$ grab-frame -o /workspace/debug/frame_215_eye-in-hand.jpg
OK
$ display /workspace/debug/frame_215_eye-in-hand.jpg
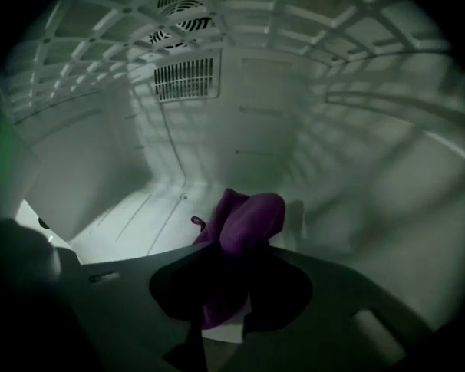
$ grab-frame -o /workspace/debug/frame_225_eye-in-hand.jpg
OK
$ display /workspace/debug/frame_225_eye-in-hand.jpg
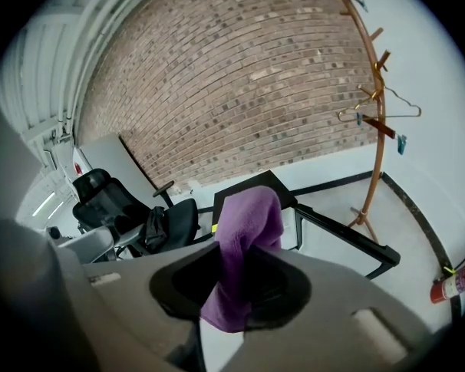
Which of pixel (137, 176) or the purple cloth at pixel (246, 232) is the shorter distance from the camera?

the purple cloth at pixel (246, 232)

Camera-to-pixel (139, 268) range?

0.050 m

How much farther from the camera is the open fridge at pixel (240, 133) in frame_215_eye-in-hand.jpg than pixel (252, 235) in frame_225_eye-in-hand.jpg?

0.061 m

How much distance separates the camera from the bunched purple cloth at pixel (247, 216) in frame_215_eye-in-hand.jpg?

0.093 m

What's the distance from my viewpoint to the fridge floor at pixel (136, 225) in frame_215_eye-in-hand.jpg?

0.153 m

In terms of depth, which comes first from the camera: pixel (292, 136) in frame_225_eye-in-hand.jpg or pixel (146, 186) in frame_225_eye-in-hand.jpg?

pixel (292, 136) in frame_225_eye-in-hand.jpg

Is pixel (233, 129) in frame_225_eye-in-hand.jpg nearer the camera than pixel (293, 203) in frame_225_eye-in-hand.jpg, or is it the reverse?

pixel (293, 203) in frame_225_eye-in-hand.jpg

